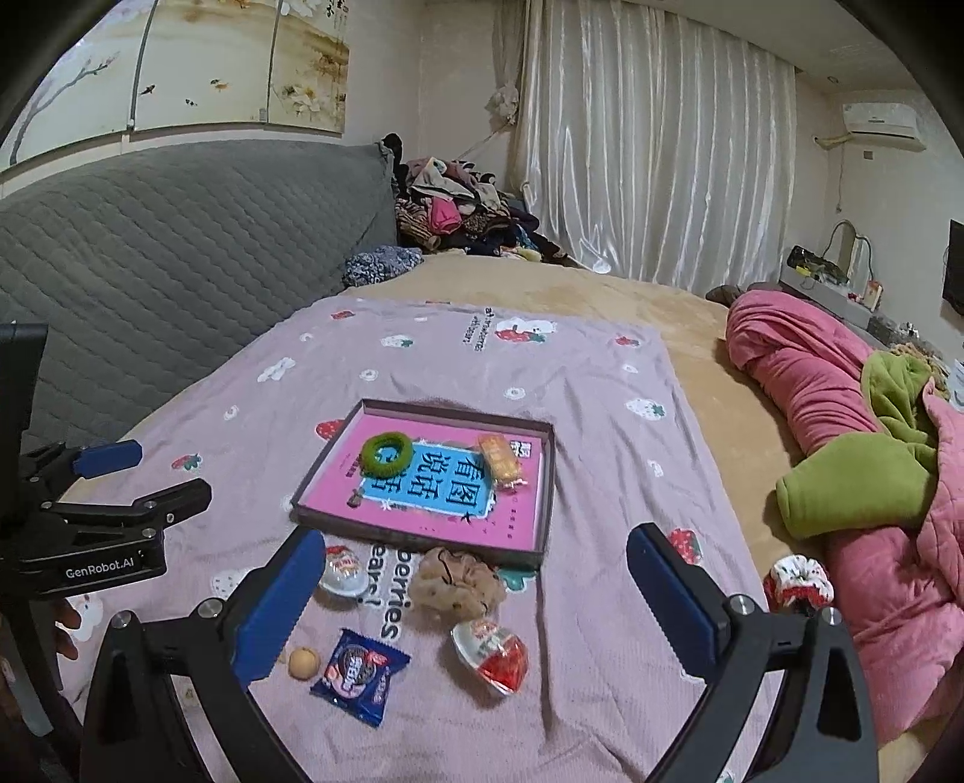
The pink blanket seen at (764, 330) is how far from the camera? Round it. Around 66 cm.
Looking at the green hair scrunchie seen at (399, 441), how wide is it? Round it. Around 7 cm.
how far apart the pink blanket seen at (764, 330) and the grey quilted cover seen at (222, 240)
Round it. Around 136 cm.
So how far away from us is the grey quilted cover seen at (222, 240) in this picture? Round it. Around 70 cm.
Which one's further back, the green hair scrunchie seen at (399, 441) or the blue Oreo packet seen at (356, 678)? The green hair scrunchie.
